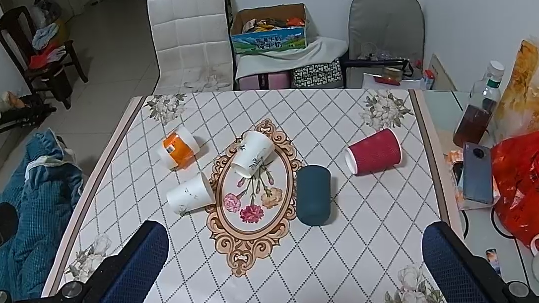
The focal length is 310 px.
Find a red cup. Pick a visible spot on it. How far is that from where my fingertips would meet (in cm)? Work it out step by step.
Where the fingertips would meet: at (296, 219), depth: about 12.9 cm
Red cup: at (375, 153), depth: about 62.9 cm
Forward = object depth - fingertip depth = 62.9 - 12.9 = 50.0 cm
Right of the fingertips: about 17.1 cm
Down from the fingertips: about 0.3 cm
Distance = sqrt(forward^2 + right^2 + down^2) = sqrt(50.0^2 + 17.1^2 + 0.3^2) = 52.8 cm
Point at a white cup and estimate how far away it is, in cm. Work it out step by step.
Pixel: (257, 146)
Edges: (241, 176), (263, 134)
Span in pixels = sqrt((263 - 241)^2 + (176 - 134)^2) = 47 px
Physical span: about 10.4 cm
Depth = focal length * physical span / span in pixels = 310 * 10.4 / 47 = 68.6 cm
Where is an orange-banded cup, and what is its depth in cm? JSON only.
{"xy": [177, 149], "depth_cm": 65.5}
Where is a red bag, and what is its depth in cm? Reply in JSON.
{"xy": [535, 166], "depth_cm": 47.6}
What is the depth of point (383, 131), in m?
0.650
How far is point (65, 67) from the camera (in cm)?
230.7
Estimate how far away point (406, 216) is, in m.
0.590
